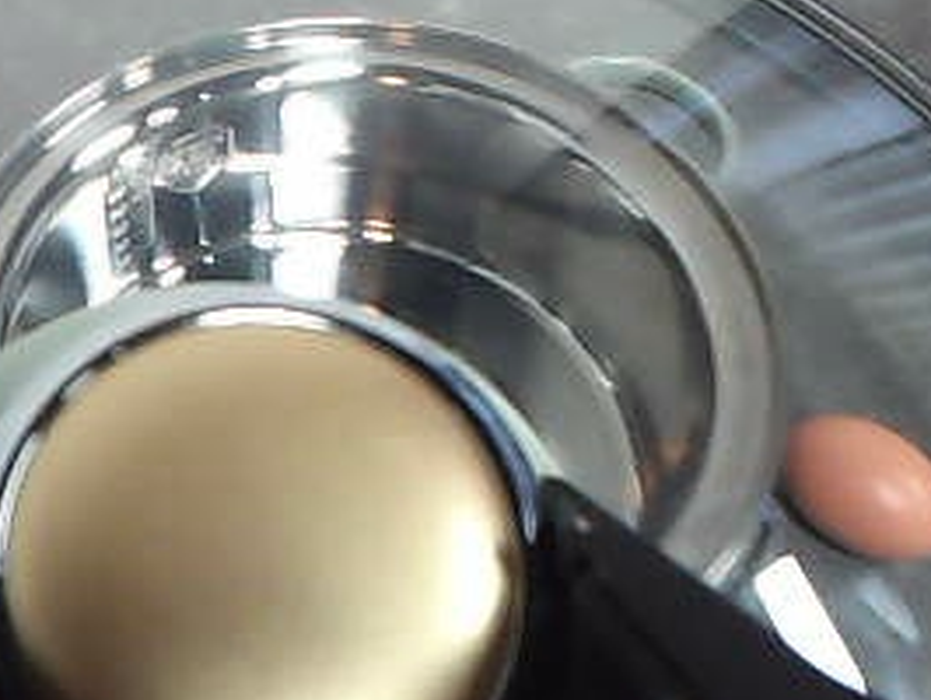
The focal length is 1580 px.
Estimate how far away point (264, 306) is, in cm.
11.5
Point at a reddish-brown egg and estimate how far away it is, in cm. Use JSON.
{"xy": [869, 491], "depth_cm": 53.0}
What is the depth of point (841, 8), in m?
0.72
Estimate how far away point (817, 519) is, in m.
0.54
